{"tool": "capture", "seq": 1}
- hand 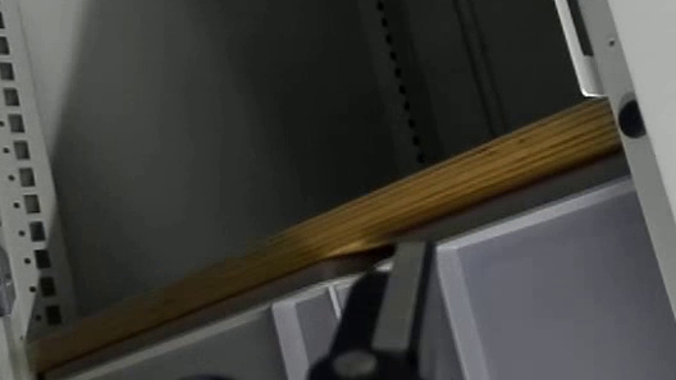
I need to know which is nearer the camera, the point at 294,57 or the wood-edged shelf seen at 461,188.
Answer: The wood-edged shelf seen at 461,188.
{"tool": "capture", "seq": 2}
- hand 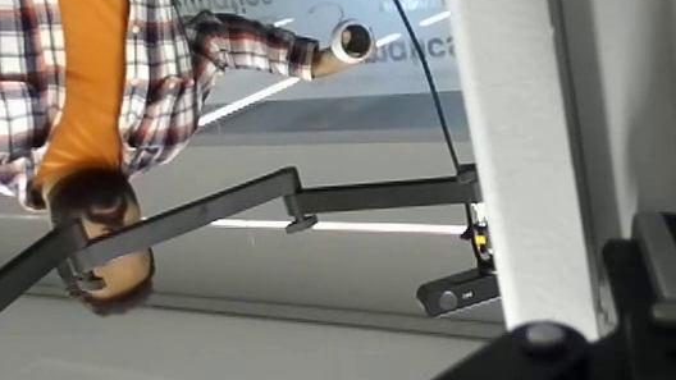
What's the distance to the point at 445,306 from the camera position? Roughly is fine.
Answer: 927 mm.
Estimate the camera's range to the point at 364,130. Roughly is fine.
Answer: 4039 mm.
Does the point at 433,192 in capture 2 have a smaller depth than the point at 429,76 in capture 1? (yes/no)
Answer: Yes.
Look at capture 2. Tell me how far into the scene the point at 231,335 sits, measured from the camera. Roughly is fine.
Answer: 4113 mm.
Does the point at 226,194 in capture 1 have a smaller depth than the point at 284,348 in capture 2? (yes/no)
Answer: Yes.
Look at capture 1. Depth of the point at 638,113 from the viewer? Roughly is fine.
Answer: 334 mm.
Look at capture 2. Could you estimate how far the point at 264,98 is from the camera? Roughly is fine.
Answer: 4406 mm.
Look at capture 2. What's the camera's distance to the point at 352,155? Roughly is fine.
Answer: 4045 mm.
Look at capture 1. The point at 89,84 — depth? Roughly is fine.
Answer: 946 mm.
